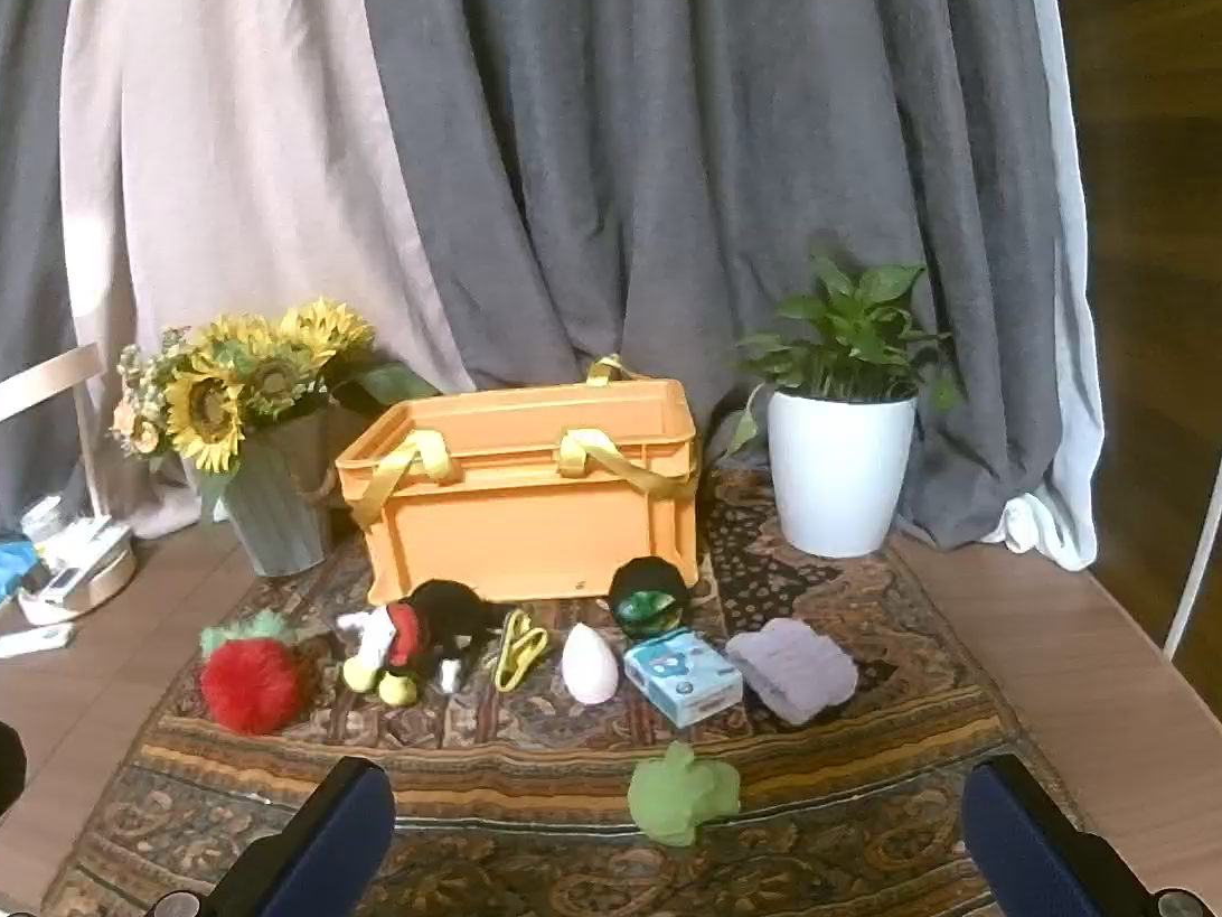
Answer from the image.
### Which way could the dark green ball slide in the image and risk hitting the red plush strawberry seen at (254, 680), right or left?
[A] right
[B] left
B

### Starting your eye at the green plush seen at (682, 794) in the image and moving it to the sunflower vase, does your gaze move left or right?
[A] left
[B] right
A

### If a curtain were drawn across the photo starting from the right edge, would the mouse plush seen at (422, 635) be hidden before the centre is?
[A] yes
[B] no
B

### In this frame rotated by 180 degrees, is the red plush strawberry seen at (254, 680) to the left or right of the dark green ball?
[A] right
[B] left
A

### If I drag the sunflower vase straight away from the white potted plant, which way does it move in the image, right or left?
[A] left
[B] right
A

